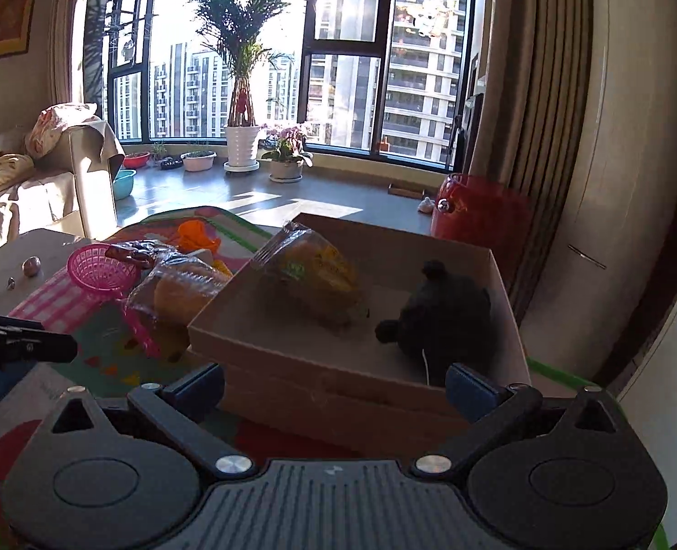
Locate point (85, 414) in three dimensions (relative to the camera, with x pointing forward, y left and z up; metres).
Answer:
(0.063, 0.063, -0.034)

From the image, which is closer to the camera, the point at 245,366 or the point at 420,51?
the point at 245,366

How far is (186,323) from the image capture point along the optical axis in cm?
25.3

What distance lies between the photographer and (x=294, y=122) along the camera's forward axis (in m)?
2.793

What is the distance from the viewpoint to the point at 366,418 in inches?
6.81

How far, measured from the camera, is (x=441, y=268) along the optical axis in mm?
249

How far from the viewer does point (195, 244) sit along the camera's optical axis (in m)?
0.363

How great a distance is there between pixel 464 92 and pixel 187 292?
2.795m

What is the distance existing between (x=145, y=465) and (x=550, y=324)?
109.3 centimetres

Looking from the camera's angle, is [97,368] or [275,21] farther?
[275,21]

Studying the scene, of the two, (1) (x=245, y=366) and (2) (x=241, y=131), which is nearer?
(1) (x=245, y=366)

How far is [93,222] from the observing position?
4.435 ft

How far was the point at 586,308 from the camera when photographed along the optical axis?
0.771 metres

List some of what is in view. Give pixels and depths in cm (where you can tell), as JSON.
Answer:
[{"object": "clear snack packet", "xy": [310, 273]}, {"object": "pink toy strainer", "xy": [101, 268]}, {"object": "open pink box", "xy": [329, 368], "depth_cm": 16.2}, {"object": "wrapped bread packet", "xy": [183, 291], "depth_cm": 24.7}, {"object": "red suitcase", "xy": [479, 214], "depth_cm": 76.3}, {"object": "sofa", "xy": [24, 190]}]

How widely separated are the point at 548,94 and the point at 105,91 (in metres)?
4.569

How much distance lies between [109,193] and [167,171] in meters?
1.626

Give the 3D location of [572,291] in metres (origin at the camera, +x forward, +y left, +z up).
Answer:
(0.803, -0.666, -0.041)

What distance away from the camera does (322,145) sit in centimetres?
289.2
